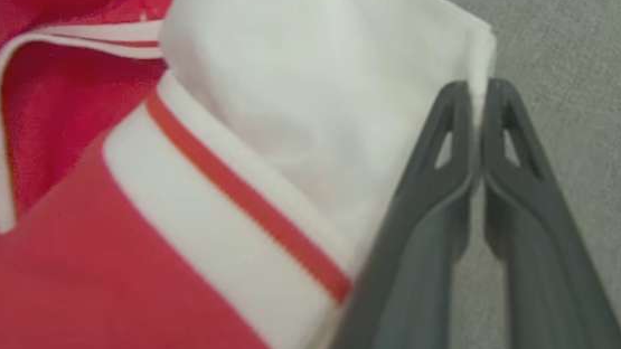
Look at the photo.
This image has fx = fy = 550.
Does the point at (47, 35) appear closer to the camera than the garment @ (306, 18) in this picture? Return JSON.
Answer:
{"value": false}
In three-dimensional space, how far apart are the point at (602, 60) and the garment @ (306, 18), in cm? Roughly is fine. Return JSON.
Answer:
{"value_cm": 14}
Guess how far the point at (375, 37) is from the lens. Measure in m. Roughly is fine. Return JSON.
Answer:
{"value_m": 0.13}
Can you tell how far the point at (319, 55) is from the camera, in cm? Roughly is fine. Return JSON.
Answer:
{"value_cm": 13}
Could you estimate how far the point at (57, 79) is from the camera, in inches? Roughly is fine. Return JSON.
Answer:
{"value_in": 6}
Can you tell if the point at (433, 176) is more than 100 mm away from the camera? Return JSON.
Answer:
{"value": false}
